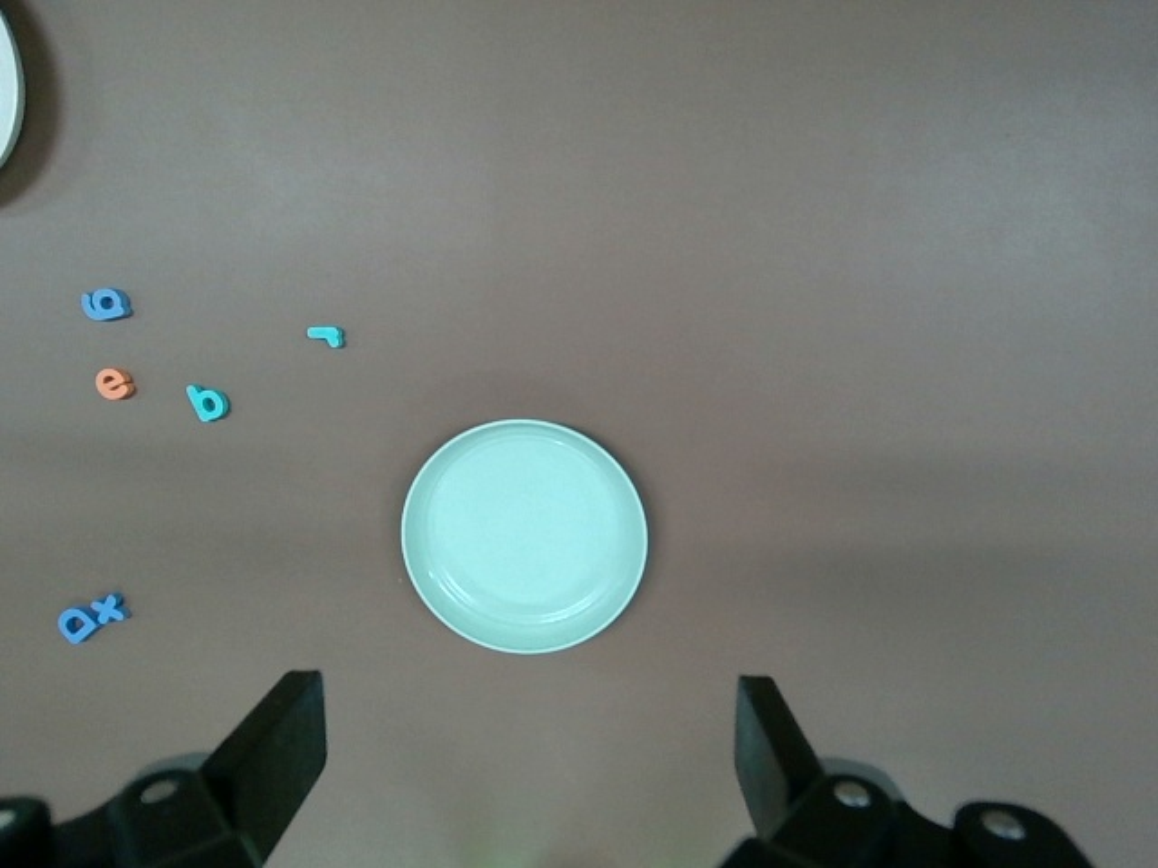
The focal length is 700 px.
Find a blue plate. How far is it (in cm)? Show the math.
Pixel: (525, 525)
Edge pixels: (402, 537), (646, 537)
Apparent size = 646 - 402 = 244 px
True size: about 19.7 cm
Depth = focal length * true size / apparent size = 700 * 19.7 / 244 = 56.5 cm
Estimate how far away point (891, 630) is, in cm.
58.6
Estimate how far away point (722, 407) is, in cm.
55.7
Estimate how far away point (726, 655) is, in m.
0.598
